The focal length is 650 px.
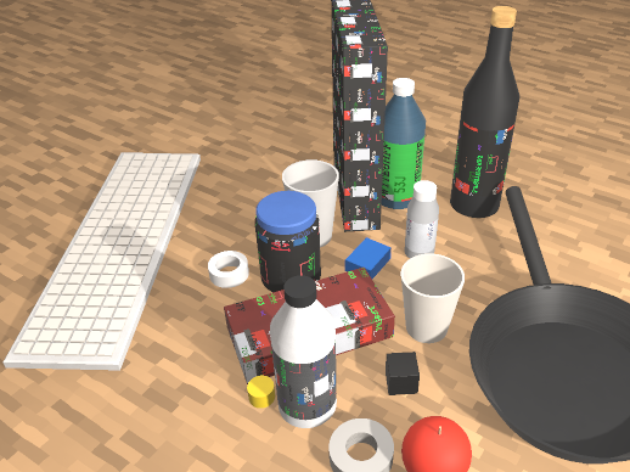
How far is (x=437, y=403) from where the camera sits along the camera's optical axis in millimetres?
707

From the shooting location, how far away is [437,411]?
699 mm

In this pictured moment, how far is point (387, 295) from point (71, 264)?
0.416 meters

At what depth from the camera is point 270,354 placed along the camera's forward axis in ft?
2.366

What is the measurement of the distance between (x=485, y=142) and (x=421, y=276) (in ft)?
0.738

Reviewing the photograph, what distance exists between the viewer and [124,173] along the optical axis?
1.043m

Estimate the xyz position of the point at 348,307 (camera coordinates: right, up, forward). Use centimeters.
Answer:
(4.0, -8.5, 77.1)

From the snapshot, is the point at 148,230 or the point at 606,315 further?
the point at 148,230

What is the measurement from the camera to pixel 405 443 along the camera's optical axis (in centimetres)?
62.1

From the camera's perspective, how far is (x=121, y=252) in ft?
2.932

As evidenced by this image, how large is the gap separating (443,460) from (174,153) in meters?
0.691

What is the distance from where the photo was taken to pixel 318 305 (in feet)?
2.019

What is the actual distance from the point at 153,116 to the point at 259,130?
20.4 cm

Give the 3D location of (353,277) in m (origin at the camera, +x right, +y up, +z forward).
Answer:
(0.048, -0.052, 0.808)

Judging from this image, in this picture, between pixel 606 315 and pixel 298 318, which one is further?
pixel 606 315

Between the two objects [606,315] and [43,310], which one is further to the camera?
[43,310]

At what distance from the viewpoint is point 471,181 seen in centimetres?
91.6
